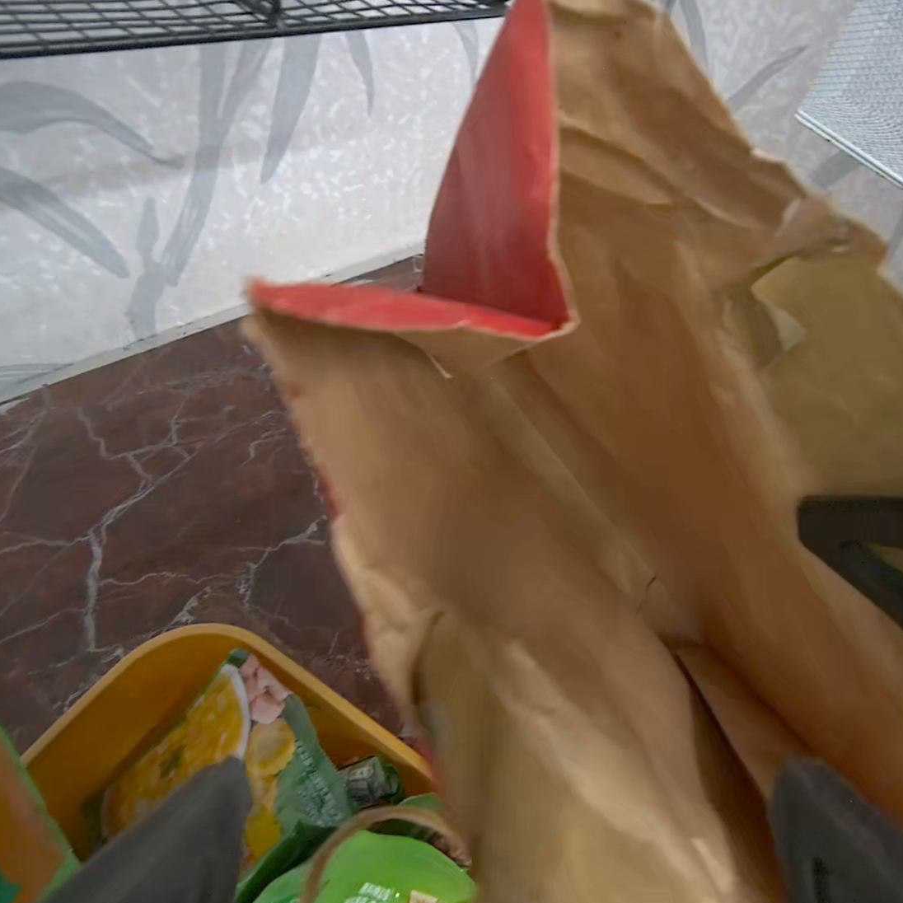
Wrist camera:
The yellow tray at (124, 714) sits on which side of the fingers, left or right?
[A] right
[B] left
[B]
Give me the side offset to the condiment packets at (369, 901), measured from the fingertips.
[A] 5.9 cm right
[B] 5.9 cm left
[B]
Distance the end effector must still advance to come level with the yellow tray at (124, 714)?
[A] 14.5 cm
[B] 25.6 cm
[A]
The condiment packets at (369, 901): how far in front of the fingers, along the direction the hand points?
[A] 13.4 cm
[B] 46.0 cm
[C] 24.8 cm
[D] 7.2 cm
[D]
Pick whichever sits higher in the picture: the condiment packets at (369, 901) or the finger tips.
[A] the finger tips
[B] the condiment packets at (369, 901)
[A]
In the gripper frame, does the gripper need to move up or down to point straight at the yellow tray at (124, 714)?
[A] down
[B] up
[A]
